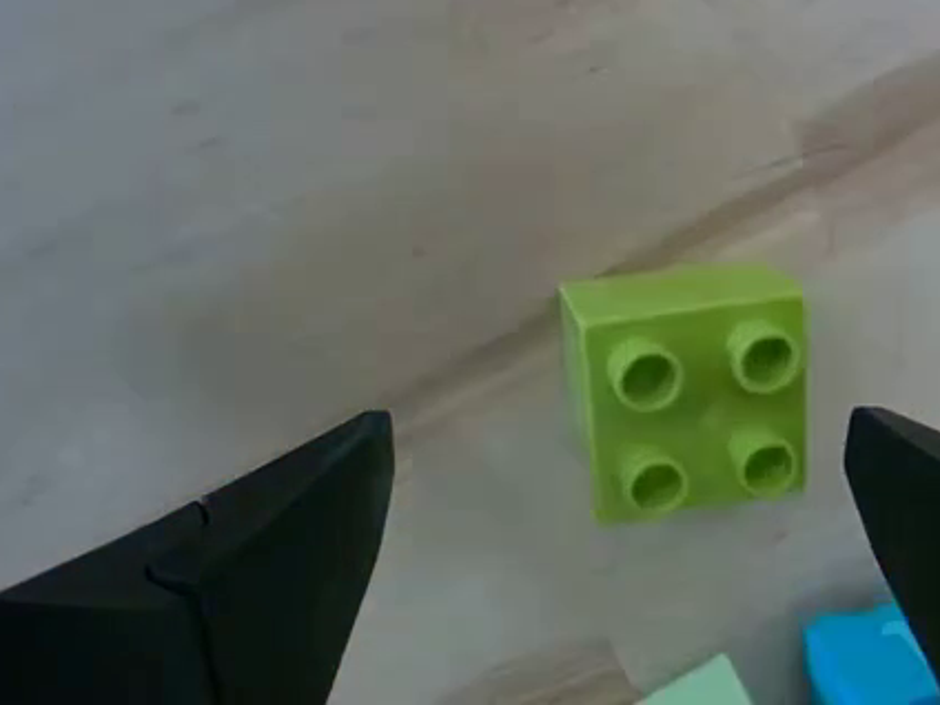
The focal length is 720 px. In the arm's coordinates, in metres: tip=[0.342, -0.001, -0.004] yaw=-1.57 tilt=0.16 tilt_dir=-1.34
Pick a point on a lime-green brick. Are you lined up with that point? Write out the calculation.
Lime-green brick: at (683, 338)
Spot straight below the gripper: (626, 437)
Error right in the image: about 0.005 m
Error up in the image: about 0.020 m
Image right, in the arm's axes = (cos(yaw), sin(yaw)) = (cos(-1.57), sin(-1.57)) = (0.001, -1.000)
Image up, in the arm's axes = (-sin(yaw), cos(yaw)) = (1.000, 0.001)
Move = error right * image right + error up * image up = 0.005 * (0.001, -1.000) + 0.020 * (1.000, 0.001) = (0.020, -0.005) m
New position = tip + move = (0.342, -0.001) + (0.020, -0.005) = (0.362, -0.006) m
Length of the move = sqrt(0.020^2 + (-0.005)^2) = 0.021 m
Lined up (within 0.02 m)? 0.021 >= 0.02, so no
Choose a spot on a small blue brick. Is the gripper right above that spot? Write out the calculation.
Small blue brick: at (867, 661)
Spot straight below the gripper: (626, 437)
Error right in the image: about 0.043 m
Error up in the image: about -0.045 m
Image right, in the arm's axes = (cos(yaw), sin(yaw)) = (cos(-1.57), sin(-1.57)) = (0.001, -1.000)
Image up, in the arm's axes = (-sin(yaw), cos(yaw)) = (1.000, 0.001)
Move = error right * image right + error up * image up = 0.043 * (0.001, -1.000) + (-0.045) * (1.000, 0.001) = (-0.045, -0.043) m
New position = tip + move = (0.342, -0.001) + (-0.045, -0.043) = (0.297, -0.044) m
Length of the move = sqrt((-0.045)^2 + (-0.043)^2) = 0.062 m
Lined up (within 0.02 m)? 0.062 >= 0.02, so no
